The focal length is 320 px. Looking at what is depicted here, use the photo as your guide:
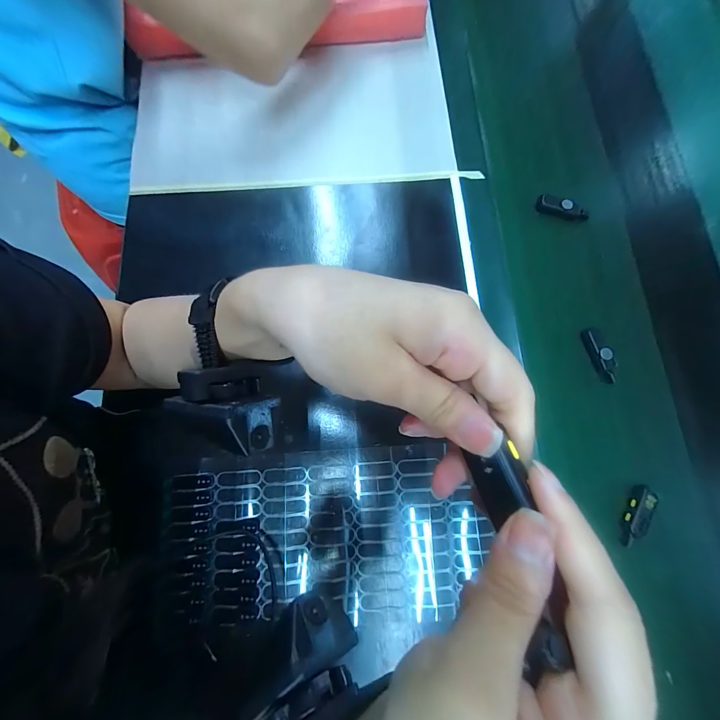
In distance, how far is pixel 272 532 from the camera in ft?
0.93

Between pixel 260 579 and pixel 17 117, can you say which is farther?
pixel 17 117

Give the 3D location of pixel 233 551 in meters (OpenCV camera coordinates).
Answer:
(-0.107, 0.162, 0.274)

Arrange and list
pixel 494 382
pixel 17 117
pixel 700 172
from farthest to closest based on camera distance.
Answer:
pixel 700 172, pixel 17 117, pixel 494 382

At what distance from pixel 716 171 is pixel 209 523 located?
1.49m

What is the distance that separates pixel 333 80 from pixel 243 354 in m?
0.43

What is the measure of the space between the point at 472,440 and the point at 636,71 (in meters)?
1.18

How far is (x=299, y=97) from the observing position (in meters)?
0.40

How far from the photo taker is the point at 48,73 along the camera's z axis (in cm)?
36.7

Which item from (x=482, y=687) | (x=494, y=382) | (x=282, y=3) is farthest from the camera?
(x=282, y=3)

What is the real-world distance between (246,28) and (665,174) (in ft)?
4.20

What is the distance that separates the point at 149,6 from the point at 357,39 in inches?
9.58

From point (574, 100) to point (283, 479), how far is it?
1.23 m

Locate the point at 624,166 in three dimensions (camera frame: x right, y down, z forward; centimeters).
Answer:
(82.5, -60.4, 100.8)

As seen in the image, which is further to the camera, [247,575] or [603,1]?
[603,1]

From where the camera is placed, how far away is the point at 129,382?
248 millimetres

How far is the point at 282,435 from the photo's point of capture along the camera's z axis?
0.30 metres

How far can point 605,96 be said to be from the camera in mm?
858

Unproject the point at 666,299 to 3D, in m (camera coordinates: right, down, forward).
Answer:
(1.159, -0.229, 1.223)

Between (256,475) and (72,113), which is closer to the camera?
(256,475)

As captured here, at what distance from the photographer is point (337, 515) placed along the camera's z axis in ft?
0.93

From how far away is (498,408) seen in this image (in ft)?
0.39

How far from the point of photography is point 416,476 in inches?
11.57
